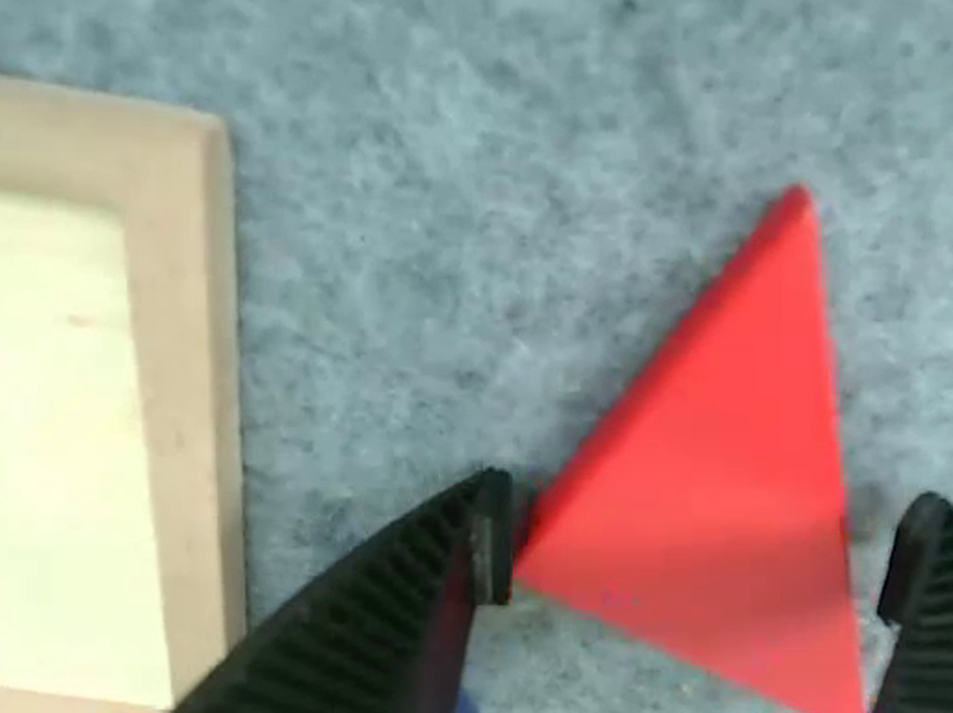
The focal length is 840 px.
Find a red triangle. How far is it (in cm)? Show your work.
Location: (688, 528)
Opposite edges: (554, 483), (841, 459)
Apparent size = √((841 - 554)² + (483 - 459)²) = 288 px
Real size ≈ 3.8 cm
Depth = focal length · real size / apparent size = 840 · 3.8 / 288 = 11.1 cm
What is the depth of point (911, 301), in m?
0.107
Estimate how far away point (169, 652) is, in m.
0.133
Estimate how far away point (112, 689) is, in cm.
14.8
